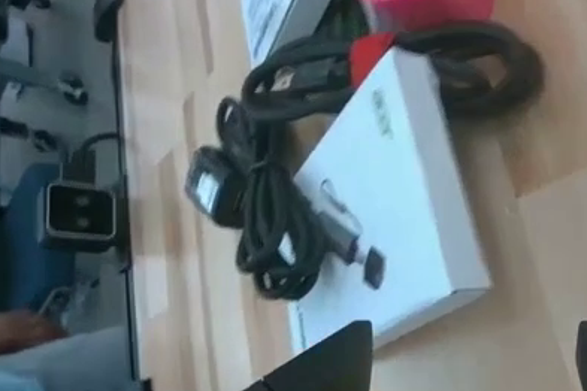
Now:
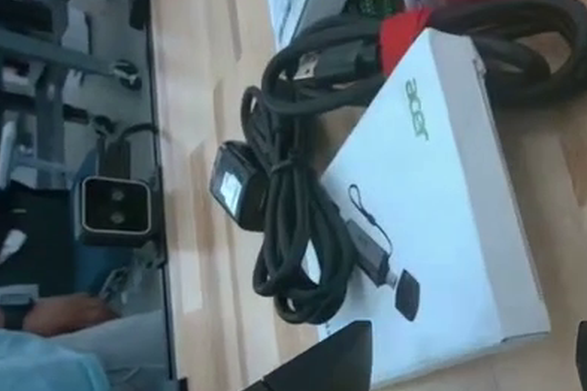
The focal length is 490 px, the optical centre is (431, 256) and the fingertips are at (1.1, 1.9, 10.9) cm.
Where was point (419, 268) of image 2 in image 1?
[385, 244]
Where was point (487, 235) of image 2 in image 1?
[441, 215]
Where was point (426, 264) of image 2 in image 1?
[391, 241]
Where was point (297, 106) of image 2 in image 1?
[275, 113]
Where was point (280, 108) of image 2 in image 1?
[258, 115]
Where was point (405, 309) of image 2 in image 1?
[372, 280]
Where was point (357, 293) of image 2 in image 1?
[328, 272]
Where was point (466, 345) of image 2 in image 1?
[421, 303]
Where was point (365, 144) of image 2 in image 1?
[336, 145]
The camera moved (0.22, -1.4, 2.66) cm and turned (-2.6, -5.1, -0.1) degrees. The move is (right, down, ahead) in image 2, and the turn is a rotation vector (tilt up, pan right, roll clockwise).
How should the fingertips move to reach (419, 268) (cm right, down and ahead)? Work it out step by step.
Match in image 1: (385, 244)
Lens distortion: small
With the camera's turn undone = (385, 244) rotated by (2.6, 5.1, 0.1) degrees = (429, 222)
Disparity in y = 222 - 268 = -46 px
Pixels from centre = 222 - 256 = -34 px
Depth = (focal length * move down - pixels from centre * move ahead) / disparity = (490 * (-1.4) - (-34) * 2.66) / (-46) = (-686 - (-90.44)) / (-46) = -595.56 / (-46) = 12.9 cm
Right of the camera = (x - centre x) * depth / focal length = (419 - 431) * 12.9 / 490 = -0.3 cm
Down from the camera = (y - centre y) * depth / focal length = (268 - 256) * 12.9 / 490 = 0.3 cm
From the fingertips = (right, down, depth) - fingertips = (-0.3, 0.3, 12.9) - (1.1, 1.9, 10.9) = (-1.4, -1.6, 2.0) cm
Between the fingers? no
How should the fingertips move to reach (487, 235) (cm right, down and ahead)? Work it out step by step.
Match in image 1: (441, 215)
Lens distortion: small
With the camera's turn undone = (441, 215) rotated by (2.6, 5.1, 0.1) degrees = (485, 192)
Disparity in y = 192 - 235 = -43 px
Pixels from centre = 192 - 256 = -64 px
Depth = (focal length * move down - pixels from centre * move ahead) / disparity = (490 * (-1.4) - (-64) * 2.66) / (-43) = (-686 - (-170.24)) / (-43) = -515.76 / (-43) = 12.0 cm
Right of the camera = (x - centre x) * depth / focal length = (487 - 431) * 12.0 / 490 = 1.4 cm
Down from the camera = (y - centre y) * depth / focal length = (235 - 256) * 12.0 / 490 = -0.5 cm
From the fingertips = (right, down, depth) - fingertips = (1.4, -0.5, 12.0) - (1.1, 1.9, 10.9) = (0.3, -2.4, 1.1) cm
Between the fingers? no
